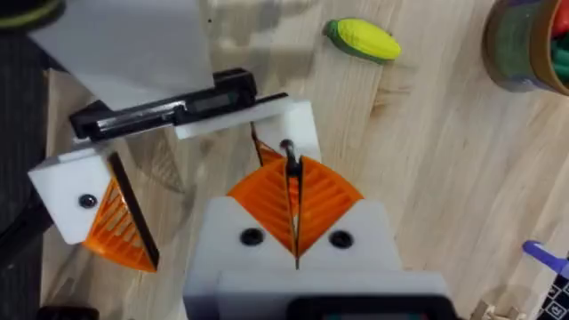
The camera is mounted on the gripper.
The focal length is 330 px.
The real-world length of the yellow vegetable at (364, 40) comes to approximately 9.2 cm.
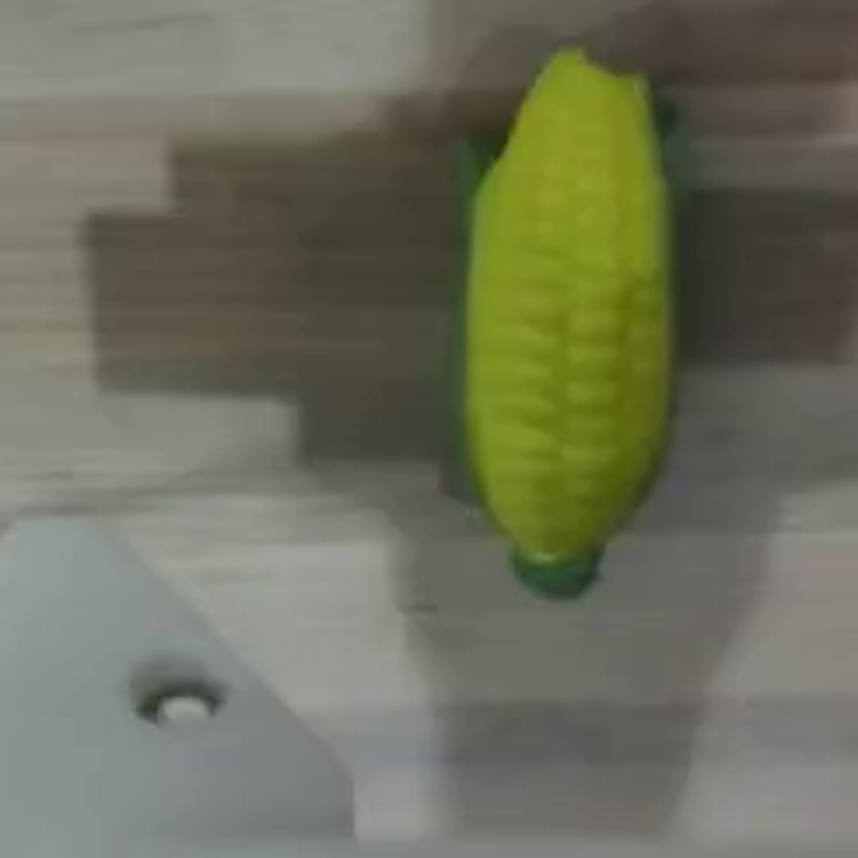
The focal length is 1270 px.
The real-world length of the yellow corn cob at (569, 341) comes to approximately 9.2 cm.
